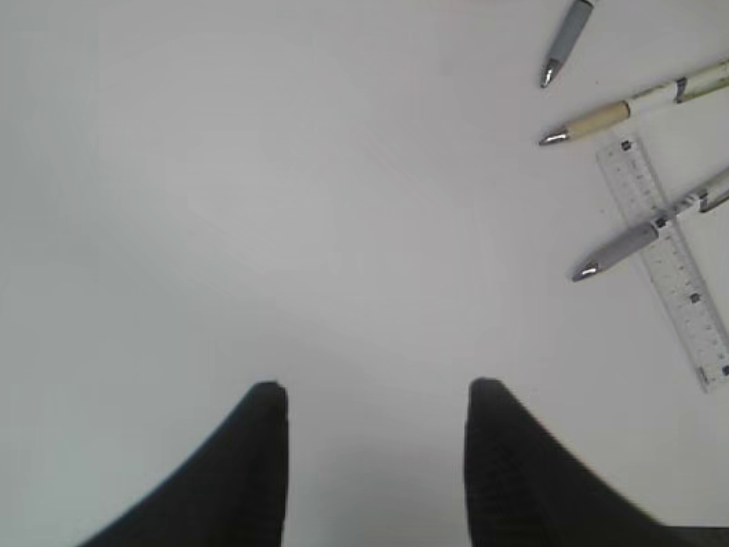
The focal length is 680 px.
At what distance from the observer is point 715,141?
40.9cm

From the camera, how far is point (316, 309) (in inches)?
15.03

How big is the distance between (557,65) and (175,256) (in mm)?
244

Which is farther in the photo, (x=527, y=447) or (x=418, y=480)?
(x=418, y=480)

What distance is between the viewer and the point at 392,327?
386mm

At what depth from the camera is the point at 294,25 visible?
15.08 inches

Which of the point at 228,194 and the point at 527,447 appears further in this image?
the point at 228,194

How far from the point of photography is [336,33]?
38.6 cm

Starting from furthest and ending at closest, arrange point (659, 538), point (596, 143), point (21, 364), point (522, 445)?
point (596, 143) → point (21, 364) → point (522, 445) → point (659, 538)

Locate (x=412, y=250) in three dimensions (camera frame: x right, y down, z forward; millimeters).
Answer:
(28, -13, 388)

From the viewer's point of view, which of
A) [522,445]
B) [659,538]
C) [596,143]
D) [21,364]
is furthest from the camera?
[596,143]

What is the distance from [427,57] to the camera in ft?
1.28

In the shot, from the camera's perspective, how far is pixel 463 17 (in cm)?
39.3

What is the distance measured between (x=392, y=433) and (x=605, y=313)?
14.3cm

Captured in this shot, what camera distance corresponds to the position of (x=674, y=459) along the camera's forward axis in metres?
0.41

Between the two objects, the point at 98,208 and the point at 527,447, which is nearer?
the point at 527,447

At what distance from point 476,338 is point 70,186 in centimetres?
24.0

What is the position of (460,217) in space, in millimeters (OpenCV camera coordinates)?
(56, -33, 391)

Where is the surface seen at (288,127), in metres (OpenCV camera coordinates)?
(-0.043, -0.083, 0.382)

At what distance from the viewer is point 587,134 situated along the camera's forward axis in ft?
1.30

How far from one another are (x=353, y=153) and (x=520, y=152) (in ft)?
0.32

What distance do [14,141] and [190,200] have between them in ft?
0.32

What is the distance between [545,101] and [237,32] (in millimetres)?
182
